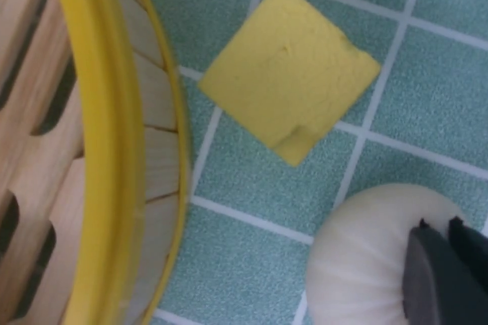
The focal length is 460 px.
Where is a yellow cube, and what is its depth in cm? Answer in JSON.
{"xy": [288, 70], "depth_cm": 12.5}
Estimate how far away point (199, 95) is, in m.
0.162
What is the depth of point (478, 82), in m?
0.156
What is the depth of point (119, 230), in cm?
9.6
